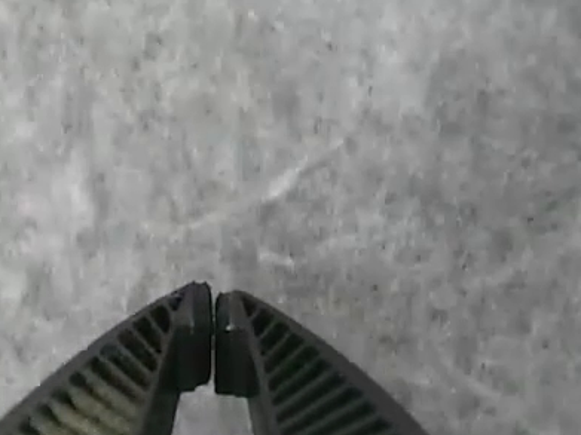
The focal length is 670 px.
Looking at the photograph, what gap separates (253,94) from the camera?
0.143 metres

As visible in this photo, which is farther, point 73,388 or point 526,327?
point 526,327

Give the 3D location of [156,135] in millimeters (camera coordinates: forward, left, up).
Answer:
(141, 28, 17)

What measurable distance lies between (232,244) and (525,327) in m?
0.062

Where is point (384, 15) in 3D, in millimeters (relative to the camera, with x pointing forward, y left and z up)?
(147, -21, 44)

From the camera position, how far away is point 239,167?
0.141 m

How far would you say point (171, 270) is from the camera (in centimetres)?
13.8

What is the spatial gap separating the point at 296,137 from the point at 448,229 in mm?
37

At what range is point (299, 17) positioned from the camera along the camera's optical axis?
0.146 metres

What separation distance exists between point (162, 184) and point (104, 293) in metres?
0.025

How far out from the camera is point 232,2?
14.6 centimetres

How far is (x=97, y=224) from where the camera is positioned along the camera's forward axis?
13.8cm

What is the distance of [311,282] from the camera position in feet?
0.456

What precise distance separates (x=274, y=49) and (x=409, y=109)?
0.032 meters

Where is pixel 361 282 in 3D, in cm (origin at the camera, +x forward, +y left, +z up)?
(14.0, -1.5, -1.4)

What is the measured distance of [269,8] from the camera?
0.146 metres

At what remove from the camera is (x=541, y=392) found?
139mm

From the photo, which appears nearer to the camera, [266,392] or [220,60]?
[266,392]

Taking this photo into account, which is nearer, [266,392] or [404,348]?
[266,392]

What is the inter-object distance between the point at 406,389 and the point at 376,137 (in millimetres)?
52

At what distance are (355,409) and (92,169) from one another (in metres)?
0.076
